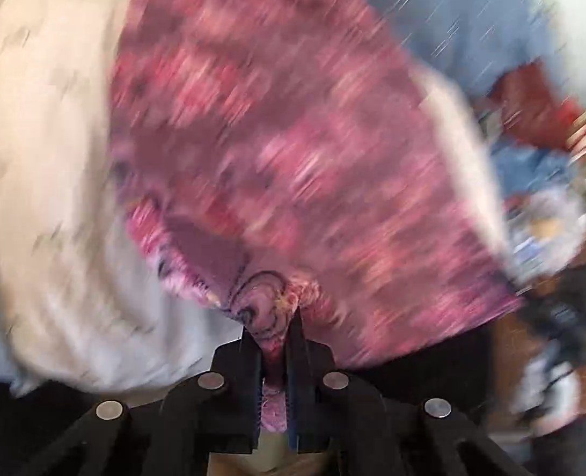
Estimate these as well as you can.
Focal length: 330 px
In the actual world, the pink floral cloth at <288, 137> is how far from the spot at <68, 108> (cm)?
approx. 13.8 centimetres
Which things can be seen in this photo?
A black gripper, a pink floral cloth, pale fabric, blue fabric, and a blurry red item are in view.
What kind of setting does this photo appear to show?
A cluttered area with fabrics
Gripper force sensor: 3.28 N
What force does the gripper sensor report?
3.28 N
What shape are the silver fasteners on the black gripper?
Round
is the camera less than 10 centimetres away from the pink floral cloth at <288, 137>
Return a boolean.
false
